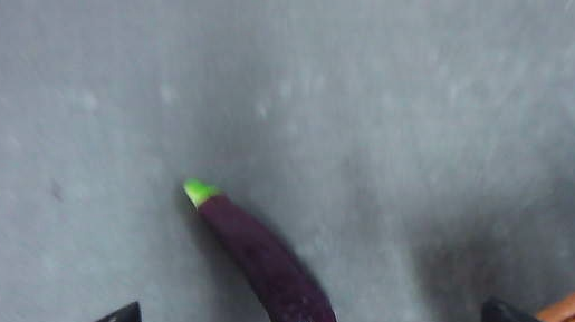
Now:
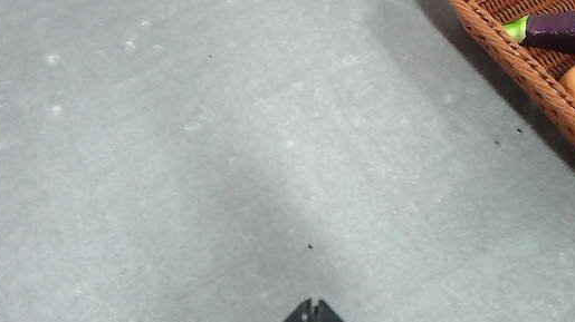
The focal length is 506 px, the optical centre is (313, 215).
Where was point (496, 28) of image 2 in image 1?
out of view
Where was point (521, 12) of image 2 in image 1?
out of view
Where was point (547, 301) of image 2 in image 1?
out of view
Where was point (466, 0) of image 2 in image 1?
out of view
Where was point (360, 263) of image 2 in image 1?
out of view
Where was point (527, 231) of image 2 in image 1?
out of view
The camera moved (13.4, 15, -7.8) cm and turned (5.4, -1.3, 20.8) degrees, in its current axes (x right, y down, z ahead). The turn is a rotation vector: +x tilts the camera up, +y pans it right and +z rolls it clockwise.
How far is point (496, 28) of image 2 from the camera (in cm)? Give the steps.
In image 1: out of view, so can't triangulate
Depth by eye ≈ 43.6 cm
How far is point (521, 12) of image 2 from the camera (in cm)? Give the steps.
In image 1: out of view, so can't triangulate
Depth by eye ≈ 51.6 cm
